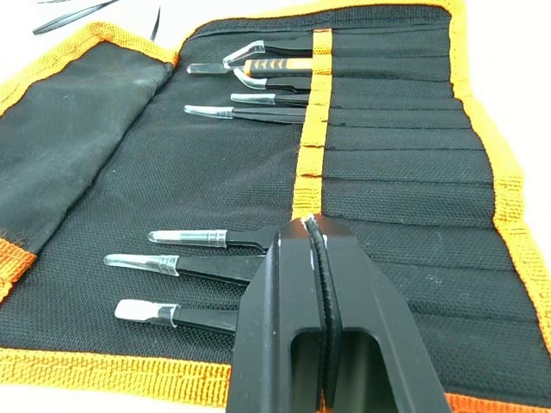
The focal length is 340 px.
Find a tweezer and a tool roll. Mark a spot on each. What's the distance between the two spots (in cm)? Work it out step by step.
Tweezer: pixel (301, 46), depth ≈ 19.2 cm
Tool roll: pixel (394, 155), depth ≈ 13.8 cm
Difference in the image plane ≈ 7.7 cm
Depth difference = 19.2 − 13.8 = 5.4 cm
Straight-line distance = √(difference in the image plane² + depth difference²) = √(7.7² + 5.4²) = 9.4 cm
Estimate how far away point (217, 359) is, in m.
0.101
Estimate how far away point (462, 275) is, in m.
0.107
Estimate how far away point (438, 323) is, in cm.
9.9
